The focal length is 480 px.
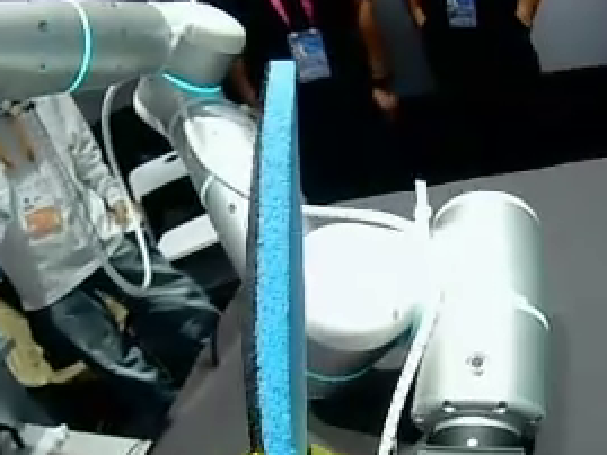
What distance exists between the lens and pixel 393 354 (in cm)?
50.8

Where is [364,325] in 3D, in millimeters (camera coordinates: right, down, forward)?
(42, 67, 321)

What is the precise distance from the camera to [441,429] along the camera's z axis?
0.275 m

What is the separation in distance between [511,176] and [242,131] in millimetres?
493

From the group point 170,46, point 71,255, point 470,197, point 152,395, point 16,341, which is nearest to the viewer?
point 470,197

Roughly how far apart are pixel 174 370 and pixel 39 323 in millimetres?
460

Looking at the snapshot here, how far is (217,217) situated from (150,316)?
40.47 inches

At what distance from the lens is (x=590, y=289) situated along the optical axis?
0.474 metres

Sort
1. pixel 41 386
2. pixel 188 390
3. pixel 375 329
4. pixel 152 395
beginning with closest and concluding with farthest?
pixel 375 329
pixel 188 390
pixel 152 395
pixel 41 386

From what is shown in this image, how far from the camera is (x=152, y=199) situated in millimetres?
2276

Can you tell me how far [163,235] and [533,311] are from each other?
2073 millimetres

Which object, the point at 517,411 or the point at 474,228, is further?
the point at 474,228

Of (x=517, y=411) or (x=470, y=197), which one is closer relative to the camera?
(x=517, y=411)

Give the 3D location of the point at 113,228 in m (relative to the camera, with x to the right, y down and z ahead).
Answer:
(-0.538, -0.005, 1.291)

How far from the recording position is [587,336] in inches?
16.54

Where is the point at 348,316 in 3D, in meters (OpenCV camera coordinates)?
(0.031, 0.061, 0.323)

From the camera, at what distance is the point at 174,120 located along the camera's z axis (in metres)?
0.544

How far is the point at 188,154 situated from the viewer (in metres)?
0.517

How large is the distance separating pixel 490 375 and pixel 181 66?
45.2cm

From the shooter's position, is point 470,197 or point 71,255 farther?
point 71,255

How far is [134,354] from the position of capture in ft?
4.376

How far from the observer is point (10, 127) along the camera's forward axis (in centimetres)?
108.2

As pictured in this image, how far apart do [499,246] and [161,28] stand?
0.403 metres
